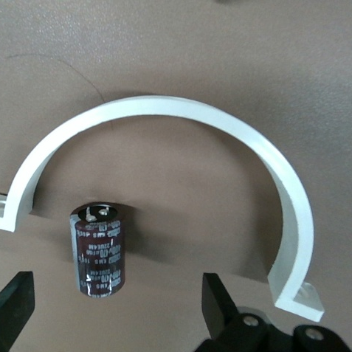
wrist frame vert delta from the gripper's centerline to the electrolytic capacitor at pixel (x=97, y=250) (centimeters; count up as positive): 2.7
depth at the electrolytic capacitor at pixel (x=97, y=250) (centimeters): 15.0
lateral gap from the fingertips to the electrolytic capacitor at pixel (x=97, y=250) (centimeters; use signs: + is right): -1.0
